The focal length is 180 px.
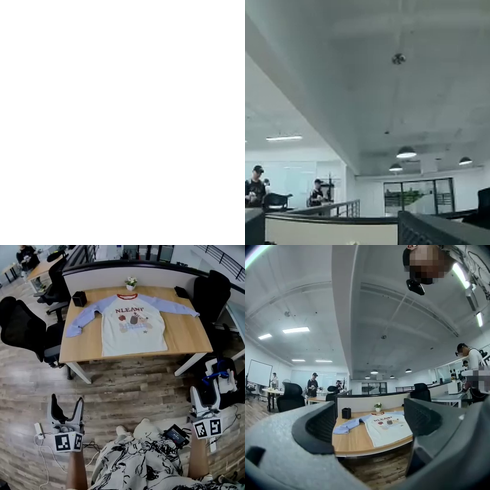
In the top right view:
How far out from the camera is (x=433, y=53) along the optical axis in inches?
132.87

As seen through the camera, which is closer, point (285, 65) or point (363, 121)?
point (285, 65)

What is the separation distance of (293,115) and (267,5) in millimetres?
4407

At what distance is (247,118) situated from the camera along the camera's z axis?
4995 mm

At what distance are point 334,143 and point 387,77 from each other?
1843mm

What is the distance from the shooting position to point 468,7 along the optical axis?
8.107 feet

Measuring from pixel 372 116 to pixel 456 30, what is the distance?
3.231 m

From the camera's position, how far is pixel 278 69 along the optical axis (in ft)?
4.380

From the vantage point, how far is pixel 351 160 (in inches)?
207.94

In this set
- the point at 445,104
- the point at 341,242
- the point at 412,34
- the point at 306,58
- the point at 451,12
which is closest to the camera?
the point at 341,242

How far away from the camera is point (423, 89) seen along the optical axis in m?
4.410

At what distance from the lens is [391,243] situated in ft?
3.270

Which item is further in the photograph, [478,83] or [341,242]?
[478,83]

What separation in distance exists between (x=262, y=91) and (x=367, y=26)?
2980 mm

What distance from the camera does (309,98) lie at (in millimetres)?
1889

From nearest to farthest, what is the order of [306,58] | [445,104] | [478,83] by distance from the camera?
[306,58] < [478,83] < [445,104]

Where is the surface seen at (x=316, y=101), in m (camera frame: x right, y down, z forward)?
(-0.621, -0.268, 2.130)

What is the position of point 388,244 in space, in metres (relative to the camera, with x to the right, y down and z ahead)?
(0.159, 0.746, 0.993)

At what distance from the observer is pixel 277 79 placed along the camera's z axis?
145.9cm

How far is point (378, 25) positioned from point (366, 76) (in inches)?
49.32

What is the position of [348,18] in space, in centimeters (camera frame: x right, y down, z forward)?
(-23.8, -160.0, 252.8)

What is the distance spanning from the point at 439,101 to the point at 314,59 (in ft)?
12.727

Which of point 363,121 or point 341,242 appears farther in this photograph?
point 363,121
